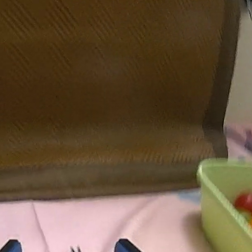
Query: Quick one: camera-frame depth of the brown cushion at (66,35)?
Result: 11.3 inches
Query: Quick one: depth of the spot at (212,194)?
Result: 9.4 inches
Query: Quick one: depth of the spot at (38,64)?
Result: 11.4 inches
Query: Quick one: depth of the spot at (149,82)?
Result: 13.6 inches
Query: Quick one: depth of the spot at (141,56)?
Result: 12.9 inches
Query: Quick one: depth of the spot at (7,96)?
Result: 11.4 inches
